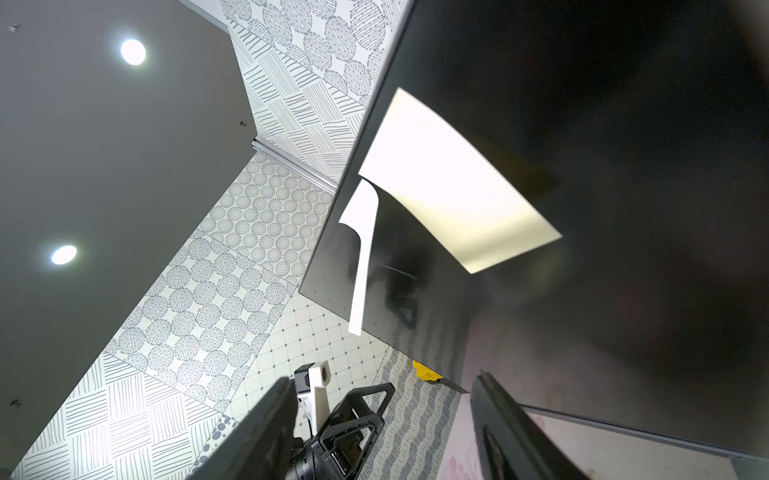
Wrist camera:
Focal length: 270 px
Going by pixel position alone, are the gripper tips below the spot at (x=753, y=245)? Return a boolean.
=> True.
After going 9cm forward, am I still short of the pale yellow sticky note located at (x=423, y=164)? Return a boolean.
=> False
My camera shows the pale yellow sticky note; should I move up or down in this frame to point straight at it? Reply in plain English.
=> Direction: up.
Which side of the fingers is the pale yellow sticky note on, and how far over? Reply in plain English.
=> It's 1.7cm to the right.
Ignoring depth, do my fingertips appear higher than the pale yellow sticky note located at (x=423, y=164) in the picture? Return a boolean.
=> False.
